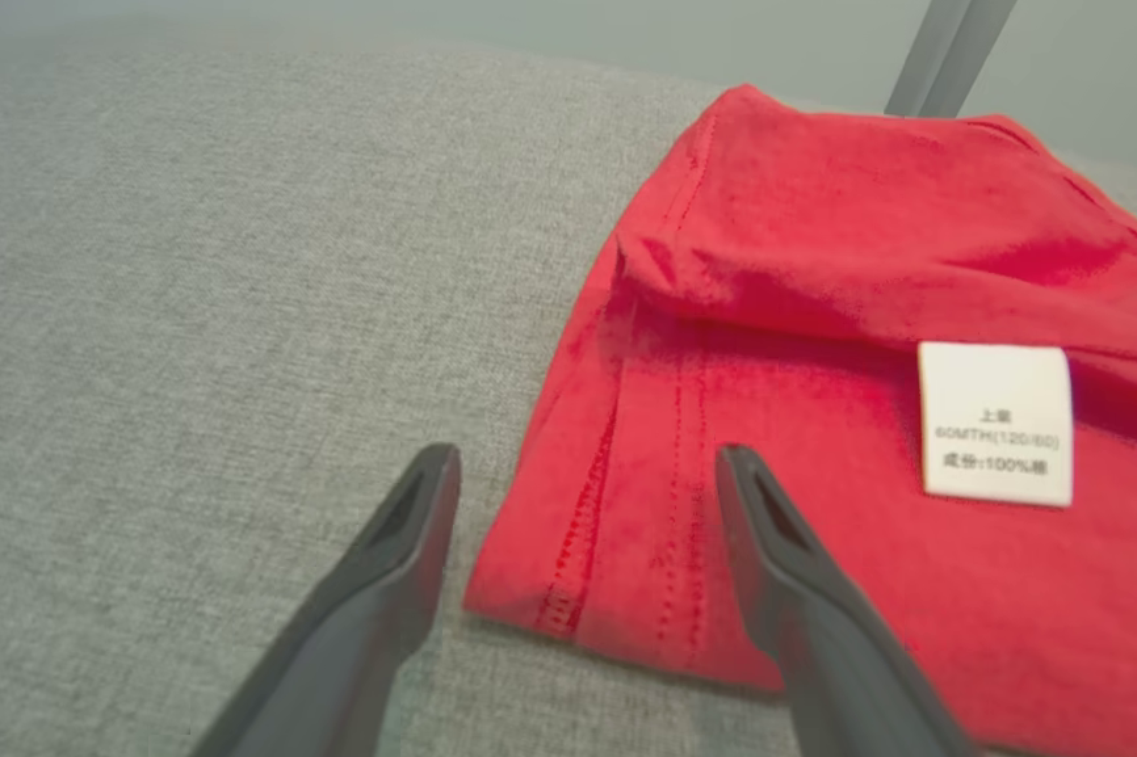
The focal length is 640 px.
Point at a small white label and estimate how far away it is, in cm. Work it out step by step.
Location: (991, 387)
Opposite edges: (996, 345), (996, 500)
Size in the image = 500 − 345 = 155 px
Physical size ≈ 3.1 cm
Depth = focal length × physical size ÷ size in the image = 640 × 3.1 ÷ 155 = 12.8 cm
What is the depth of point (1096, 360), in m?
0.130
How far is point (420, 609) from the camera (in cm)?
8.5
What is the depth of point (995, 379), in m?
0.124
